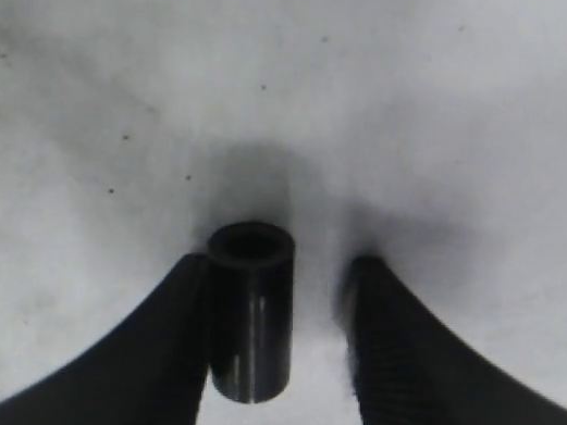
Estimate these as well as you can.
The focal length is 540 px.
the sleeve physical width: 1.5 centimetres
the sleeve actual length: 3.3 centimetres
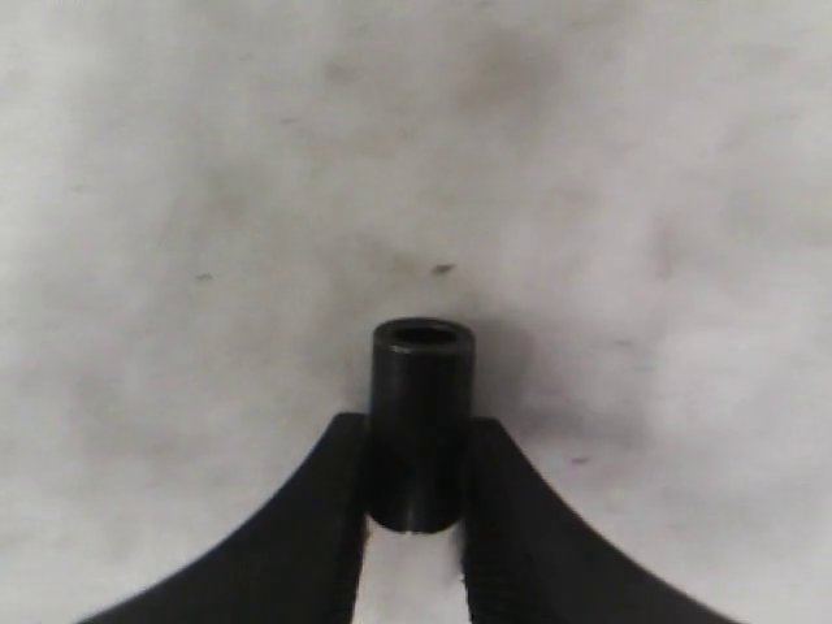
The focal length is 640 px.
the short black metal sleeve physical width: 1.6 centimetres
the short black metal sleeve actual length: 3.6 centimetres
